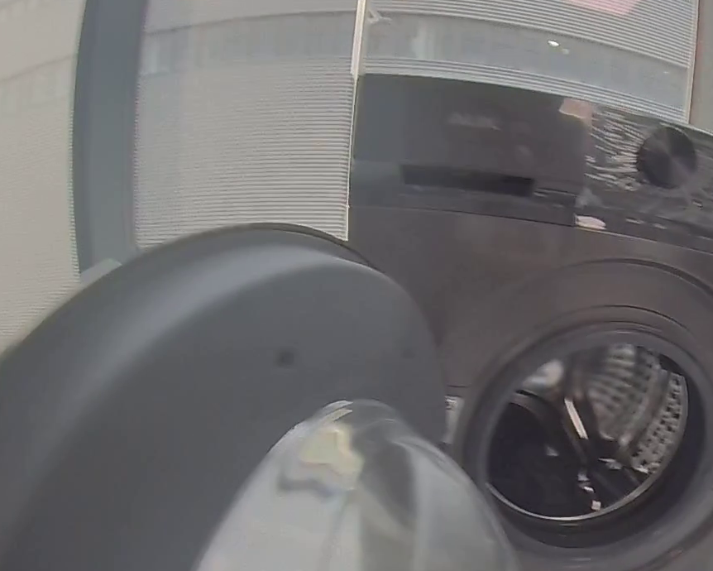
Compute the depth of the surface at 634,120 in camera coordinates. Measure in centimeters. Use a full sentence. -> In this image, the depth of the surface at 634,120 is roughly 36.2 cm.
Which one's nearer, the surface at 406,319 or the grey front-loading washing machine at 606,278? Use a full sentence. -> Of the surface at 406,319 and the grey front-loading washing machine at 606,278, the lower depth value goes to the surface at 406,319.
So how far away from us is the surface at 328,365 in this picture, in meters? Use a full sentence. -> Looking through the camera, the surface at 328,365 is about 0.204 m away.
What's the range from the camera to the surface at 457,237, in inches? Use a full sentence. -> The camera is separated from the surface at 457,237 by 15.8 in.
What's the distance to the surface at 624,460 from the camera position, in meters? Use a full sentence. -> The camera sees the surface at 624,460 at a depth of 0.532 m.
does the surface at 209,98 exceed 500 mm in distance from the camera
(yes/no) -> yes
